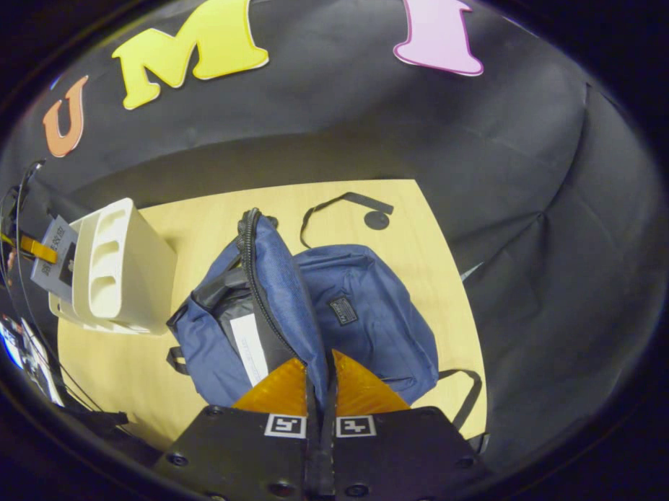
Input: If I'm looking through this camera, how far away is the schoolbag at <366, 320> (cm)?
Output: 35.5 centimetres.
Input: Let me know how far beyond the spot at <350, 399> the spot at <410, 187> sits along the viewing direction. (Unit: cm)
Output: 52.1 centimetres.
Input: Is distance camera to the spot at <299, 337> smaller than 5.8 centimetres? (yes/no)
Output: No.
